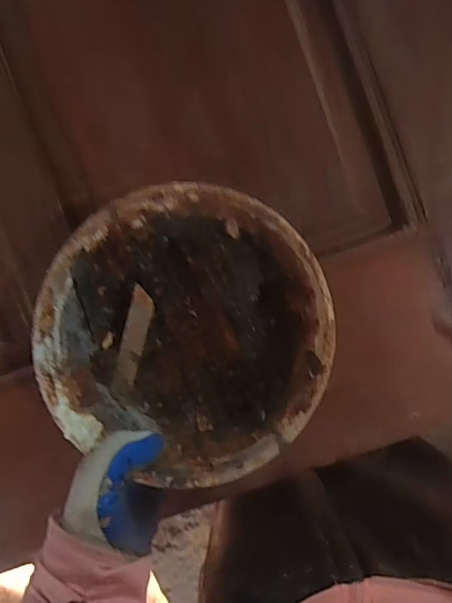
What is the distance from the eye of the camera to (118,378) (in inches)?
15.16

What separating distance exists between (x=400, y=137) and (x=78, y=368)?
32.4 cm

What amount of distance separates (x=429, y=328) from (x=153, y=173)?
0.879 feet

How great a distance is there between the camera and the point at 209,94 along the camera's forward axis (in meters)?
0.40

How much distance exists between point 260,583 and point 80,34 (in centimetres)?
51.5

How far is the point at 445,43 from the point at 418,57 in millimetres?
23

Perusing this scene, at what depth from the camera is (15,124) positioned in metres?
0.42

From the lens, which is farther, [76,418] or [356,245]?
[356,245]

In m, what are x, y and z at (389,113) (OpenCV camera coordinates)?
(0.137, -0.157, 0.400)

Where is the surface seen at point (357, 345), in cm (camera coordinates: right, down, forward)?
(11.2, 3.7, 40.6)

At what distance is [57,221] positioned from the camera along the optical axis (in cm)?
42.7

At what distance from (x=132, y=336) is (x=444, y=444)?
3.606 ft

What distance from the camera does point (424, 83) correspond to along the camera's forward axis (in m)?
0.39

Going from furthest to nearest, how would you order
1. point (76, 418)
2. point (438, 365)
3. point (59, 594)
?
point (438, 365)
point (76, 418)
point (59, 594)

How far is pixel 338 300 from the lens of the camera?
0.41 meters

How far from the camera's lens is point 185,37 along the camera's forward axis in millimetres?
400

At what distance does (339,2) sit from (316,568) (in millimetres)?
497

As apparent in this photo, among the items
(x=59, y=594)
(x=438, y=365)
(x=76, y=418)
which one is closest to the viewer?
(x=59, y=594)

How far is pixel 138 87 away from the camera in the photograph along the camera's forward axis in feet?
1.34

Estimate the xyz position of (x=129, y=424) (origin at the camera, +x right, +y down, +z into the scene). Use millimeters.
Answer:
(-77, 98, 382)

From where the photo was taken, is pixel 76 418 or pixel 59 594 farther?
pixel 76 418

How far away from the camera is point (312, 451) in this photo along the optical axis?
412mm

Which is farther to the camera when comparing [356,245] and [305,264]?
[356,245]
